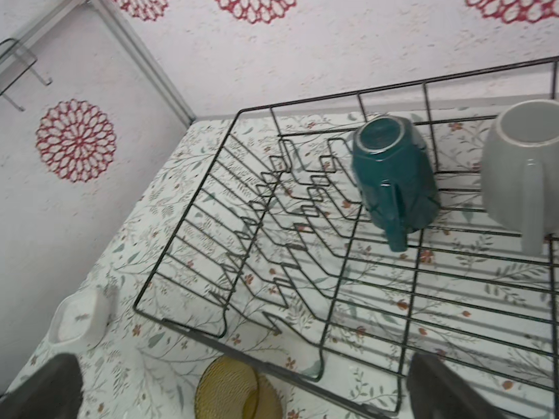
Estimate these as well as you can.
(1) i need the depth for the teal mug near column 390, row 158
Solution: 34.1 centimeters
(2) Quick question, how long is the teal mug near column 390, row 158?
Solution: 12.3 centimeters
